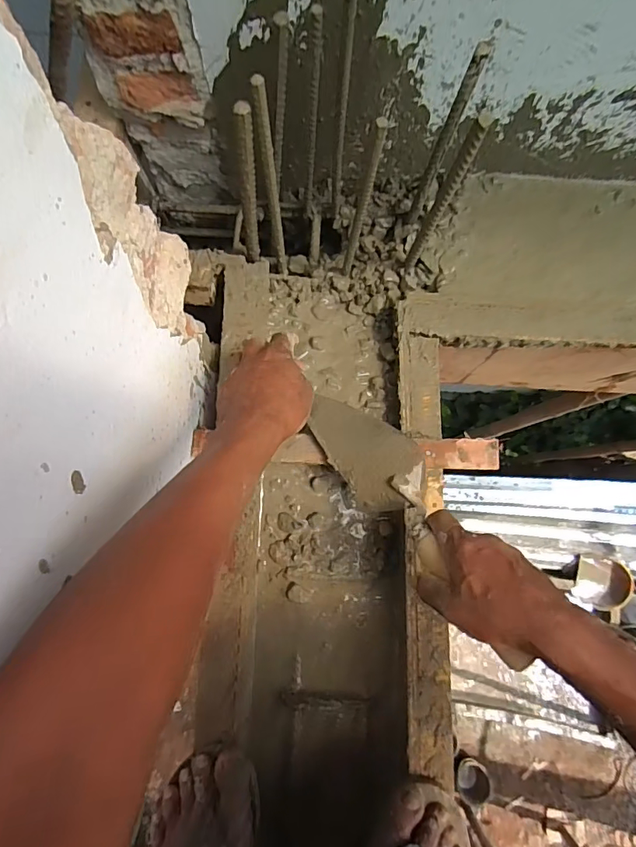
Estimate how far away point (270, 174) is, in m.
0.488
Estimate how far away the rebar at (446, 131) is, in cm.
50.5
